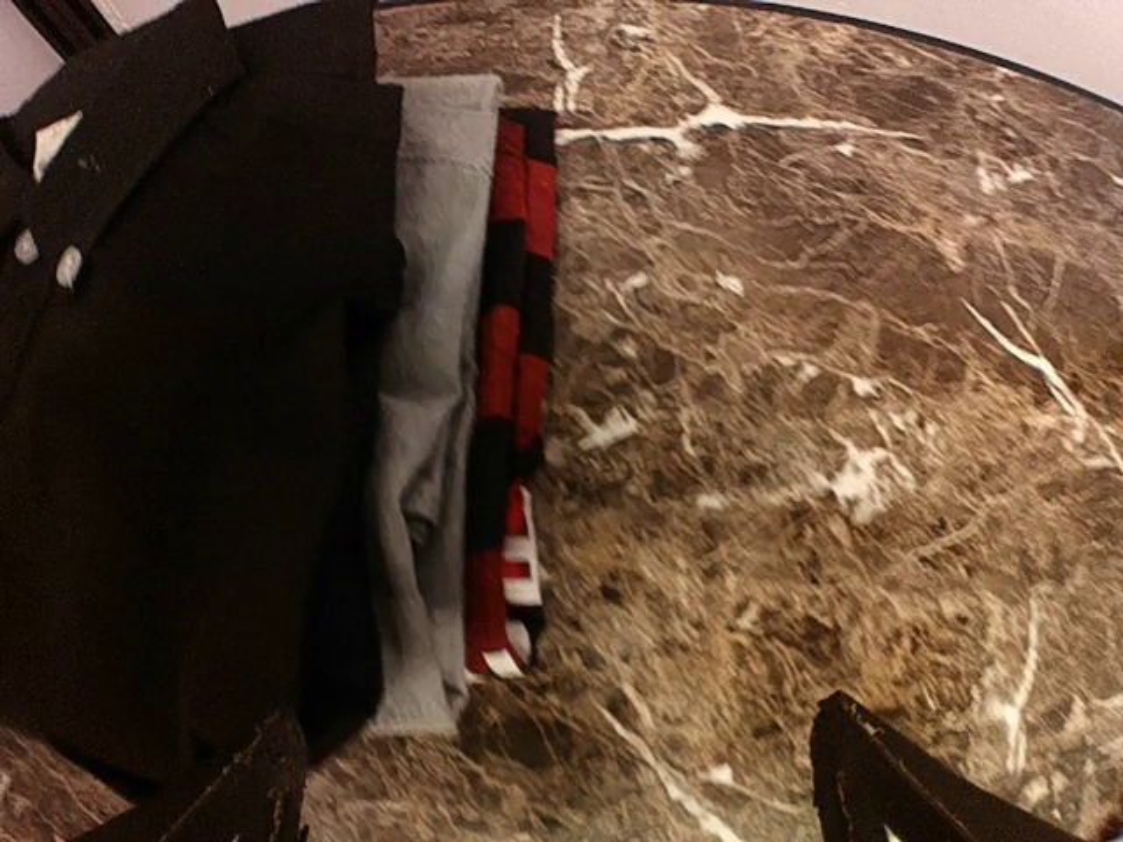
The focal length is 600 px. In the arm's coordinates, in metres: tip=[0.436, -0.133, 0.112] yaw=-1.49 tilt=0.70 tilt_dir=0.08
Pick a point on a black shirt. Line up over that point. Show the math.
Black shirt: pixel (178, 388)
Spot straight below the gripper: (561, 671)
Offset right in the picture ≈ -0.100 m
Offset up in the picture ≈ 0.075 m
Picture right, in the arm's axes = (cos(yaw), sin(yaw)) = (cos(-1.49), sin(-1.49)) = (0.081, -0.997)
Picture up, in the arm's axes = (-sin(yaw), cos(yaw)) = (0.997, 0.081)
Move = offset right * picture right + offset up * picture up = -0.100 * (0.081, -0.997) + 0.075 * (0.997, 0.081) = (0.067, 0.106) m
Target = tip + move = (0.436, -0.133) + (0.067, 0.106) = (0.503, -0.027) m
Distance to move = sqrt(0.067^2 + 0.106^2) = 0.125 m
Already lined up (within 0.02 m)? 0.125 >= 0.02, so no
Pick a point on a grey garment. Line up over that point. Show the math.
Grey garment: pixel (430, 351)
Spot straight below the gripper: (561, 671)
Offset right in the picture ≈ -0.036 m
Offset up in the picture ≈ 0.095 m
Picture right, in the arm's axes = (cos(yaw), sin(yaw)) = (cos(-1.49), sin(-1.49)) = (0.081, -0.997)
Picture up, in the arm's axes = (-sin(yaw), cos(yaw)) = (0.997, 0.081)
Move = offset right * picture right + offset up * picture up = -0.036 * (0.081, -0.997) + 0.095 * (0.997, 0.081) = (0.092, 0.044) m
Target = tip + move = (0.436, -0.133) + (0.092, 0.044) = (0.528, -0.089) m
Distance to move = sqrt(0.092^2 + 0.044^2) = 0.102 m
Already lined up (within 0.02 m)? 0.102 >= 0.02, so no
